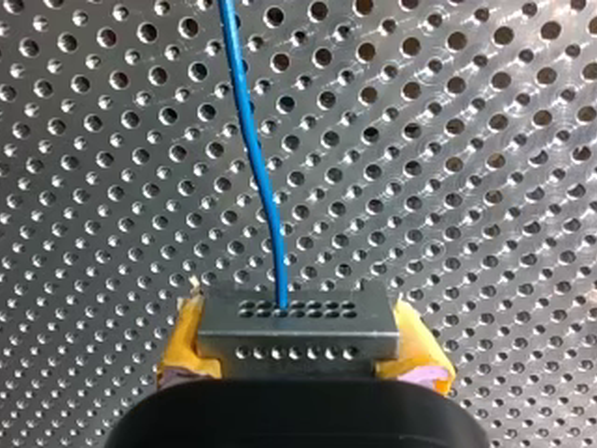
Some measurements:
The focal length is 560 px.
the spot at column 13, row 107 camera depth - 0.288 m.
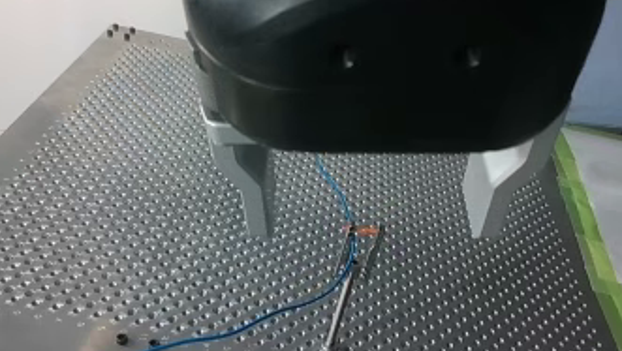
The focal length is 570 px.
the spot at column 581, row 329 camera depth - 0.654 m.
